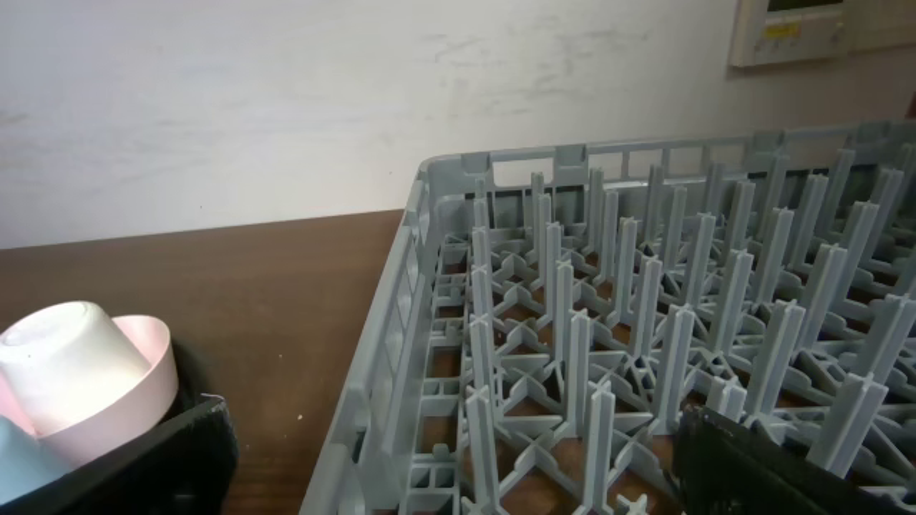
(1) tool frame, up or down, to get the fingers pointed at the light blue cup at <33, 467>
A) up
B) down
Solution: B)
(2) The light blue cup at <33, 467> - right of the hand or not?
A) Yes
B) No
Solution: B)
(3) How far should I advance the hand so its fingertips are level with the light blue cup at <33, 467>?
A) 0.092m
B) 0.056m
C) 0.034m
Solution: A)
